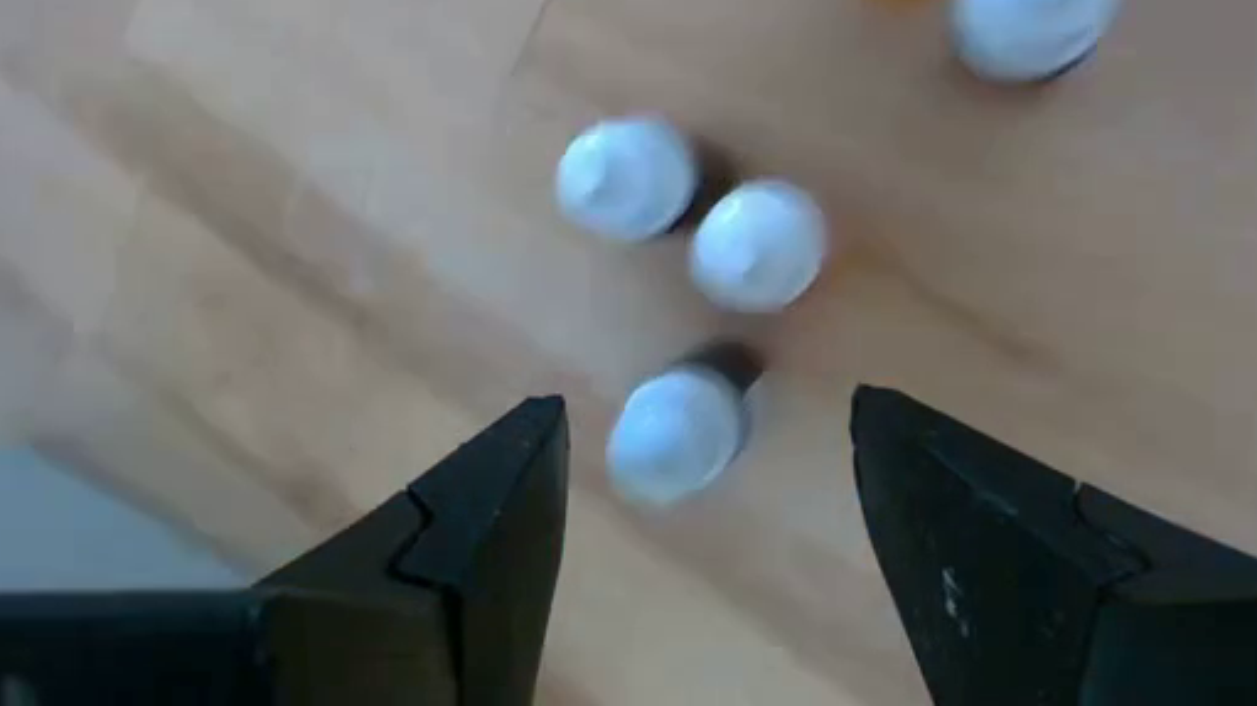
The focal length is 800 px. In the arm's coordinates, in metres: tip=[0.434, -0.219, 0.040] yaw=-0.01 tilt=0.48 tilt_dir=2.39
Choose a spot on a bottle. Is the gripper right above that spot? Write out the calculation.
Bottle: at (1036, 1)
Spot straight below the gripper: (715, 403)
Offset right in the image ≈ 0.040 m
Offset up in the image ≈ 0.049 m
Image right, in the arm's axes = (cos(yaw), sin(yaw)) = (cos(-0.01), sin(-0.01)) = (1.000, -0.010)
Image up, in the arm's axes = (-sin(yaw), cos(yaw)) = (0.010, 1.000)
Move = offset right × image right + offset up × image up = 0.040 × (1.000, -0.010) + 0.049 × (0.010, 1.000) = (0.040, 0.049) m
Target = tip + move = (0.434, -0.219) + (0.040, 0.049) = (0.474, -0.170) m
Length of the move = √(0.040² + 0.049²) = 0.063 m
Lined up (within 0.02 m)? 0.063 ≥ 0.02, so no
